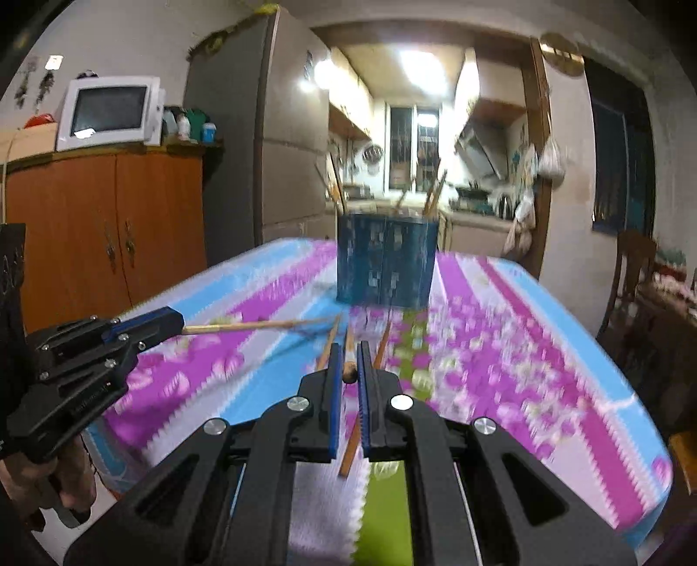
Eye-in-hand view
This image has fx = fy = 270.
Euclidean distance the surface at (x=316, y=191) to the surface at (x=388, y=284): 108 centimeters.
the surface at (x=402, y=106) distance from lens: 309 centimeters.
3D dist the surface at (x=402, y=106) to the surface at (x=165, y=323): 402 centimeters.
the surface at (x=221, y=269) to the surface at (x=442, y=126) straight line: 369 centimeters.
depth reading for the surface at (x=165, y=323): 15 centimeters.
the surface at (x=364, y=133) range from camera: 286 centimeters.
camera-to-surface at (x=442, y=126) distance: 306 centimeters.
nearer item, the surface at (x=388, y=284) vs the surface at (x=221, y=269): The surface at (x=388, y=284).
